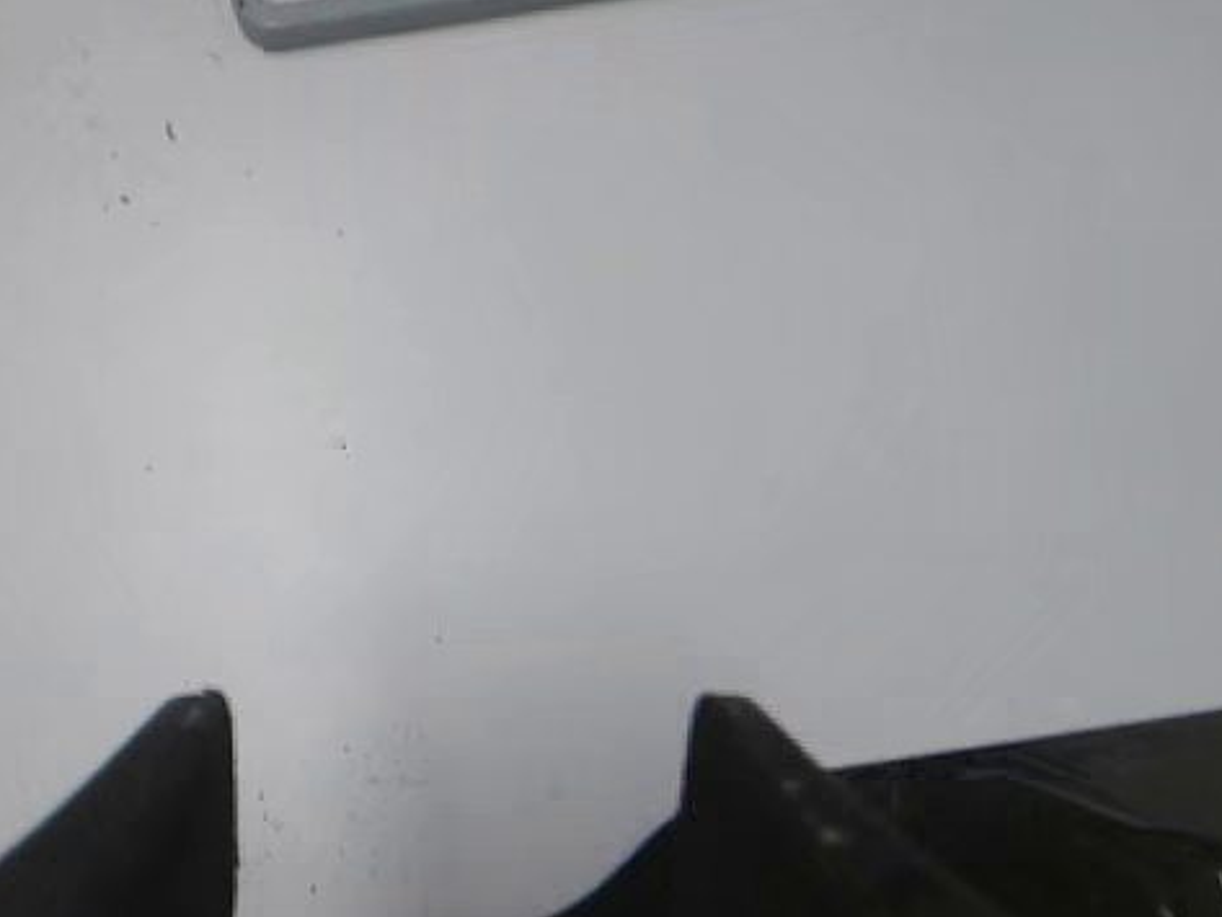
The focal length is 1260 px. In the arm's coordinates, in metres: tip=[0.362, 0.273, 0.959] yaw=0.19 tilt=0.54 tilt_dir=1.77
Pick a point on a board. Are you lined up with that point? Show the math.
Board: pixel (277, 19)
Going straight down, the gripper lands at: (445, 732)
Error right in the picture ≈ -0.048 m
Error up in the picture ≈ 0.186 m
Picture right, in the arm's axes = (cos(yaw), sin(yaw)) = (cos(0.19), sin(0.19)) = (0.982, 0.189)
Picture up, in the arm's axes = (-sin(yaw), cos(yaw)) = (-0.189, 0.982)
Move = error right × picture right + error up × picture up = -0.048 × (0.982, 0.189) + 0.186 × (-0.189, 0.982) = (-0.082, 0.174) m
Target = tip + move = (0.362, 0.273) + (-0.082, 0.174) = (0.280, 0.447) m
Distance to move = √((-0.082)² + 0.174²) = 0.192 m
Lined up (within 0.02 m)? 0.192 ≥ 0.02, so no
